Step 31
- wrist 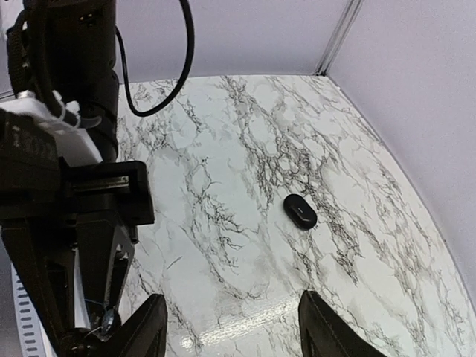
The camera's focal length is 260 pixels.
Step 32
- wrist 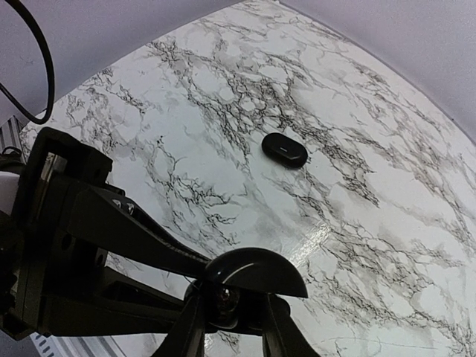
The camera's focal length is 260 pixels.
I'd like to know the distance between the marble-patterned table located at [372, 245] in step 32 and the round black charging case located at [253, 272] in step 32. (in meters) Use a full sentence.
The marble-patterned table located at [372, 245] in step 32 and the round black charging case located at [253, 272] in step 32 sit about 0.282m from each other.
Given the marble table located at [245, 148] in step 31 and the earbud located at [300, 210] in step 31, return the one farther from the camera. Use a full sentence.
Of the marble table located at [245, 148] in step 31 and the earbud located at [300, 210] in step 31, the one farther from the camera is the marble table.
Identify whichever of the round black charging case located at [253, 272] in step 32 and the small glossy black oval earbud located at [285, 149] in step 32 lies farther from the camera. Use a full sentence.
As for the round black charging case located at [253, 272] in step 32 and the small glossy black oval earbud located at [285, 149] in step 32, the farther away is the small glossy black oval earbud.
